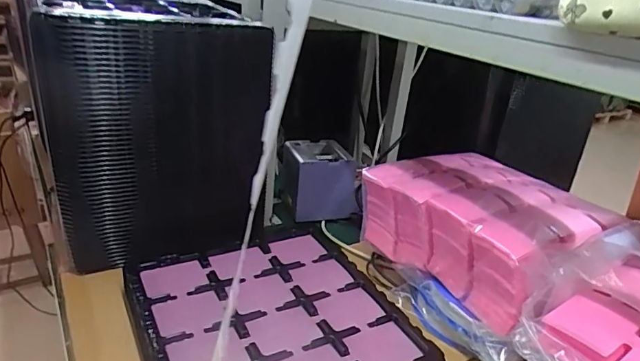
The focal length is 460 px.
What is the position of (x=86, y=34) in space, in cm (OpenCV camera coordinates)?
(-33.4, -20.8, 65.8)

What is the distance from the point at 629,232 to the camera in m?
0.610

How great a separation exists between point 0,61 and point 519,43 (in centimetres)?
246.7

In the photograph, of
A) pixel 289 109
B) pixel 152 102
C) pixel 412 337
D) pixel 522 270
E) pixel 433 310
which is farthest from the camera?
pixel 289 109

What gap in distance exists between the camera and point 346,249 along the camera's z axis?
860 mm

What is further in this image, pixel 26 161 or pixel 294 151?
pixel 26 161

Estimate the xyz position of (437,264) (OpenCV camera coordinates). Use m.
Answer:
(0.175, 0.125, 0.685)

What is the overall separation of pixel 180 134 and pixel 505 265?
2.645ft

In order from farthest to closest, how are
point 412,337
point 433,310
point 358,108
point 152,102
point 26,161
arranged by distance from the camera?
point 26,161
point 358,108
point 152,102
point 433,310
point 412,337

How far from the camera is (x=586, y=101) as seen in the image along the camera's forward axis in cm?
100.2

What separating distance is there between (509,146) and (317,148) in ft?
1.426

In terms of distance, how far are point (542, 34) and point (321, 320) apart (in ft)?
1.459

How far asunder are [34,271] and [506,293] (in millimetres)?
1735

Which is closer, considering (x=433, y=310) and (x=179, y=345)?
(x=179, y=345)

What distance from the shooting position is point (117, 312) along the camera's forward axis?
2.282ft

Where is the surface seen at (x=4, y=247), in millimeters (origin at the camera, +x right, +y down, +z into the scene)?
(-1179, 252, 1719)

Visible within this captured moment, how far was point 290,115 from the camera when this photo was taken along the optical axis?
53.11 inches

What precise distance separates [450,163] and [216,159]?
582 mm

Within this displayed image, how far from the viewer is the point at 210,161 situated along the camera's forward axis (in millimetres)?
1123

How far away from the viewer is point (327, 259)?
30.26 inches

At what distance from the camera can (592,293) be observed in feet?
1.788

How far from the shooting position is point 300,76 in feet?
3.565

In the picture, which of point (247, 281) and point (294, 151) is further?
point (294, 151)
